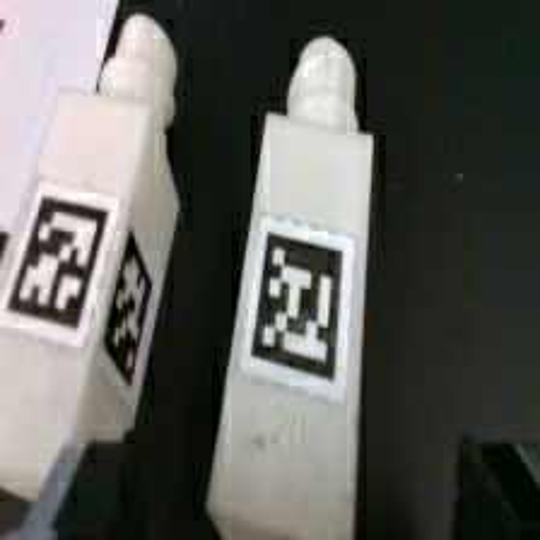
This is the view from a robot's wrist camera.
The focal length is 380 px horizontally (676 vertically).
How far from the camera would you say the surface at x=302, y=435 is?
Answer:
86 millimetres
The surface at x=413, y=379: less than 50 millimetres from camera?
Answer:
no
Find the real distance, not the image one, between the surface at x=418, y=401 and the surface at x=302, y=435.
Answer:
50 millimetres
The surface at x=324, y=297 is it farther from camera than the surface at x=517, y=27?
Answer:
no
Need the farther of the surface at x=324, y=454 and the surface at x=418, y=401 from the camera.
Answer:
the surface at x=418, y=401
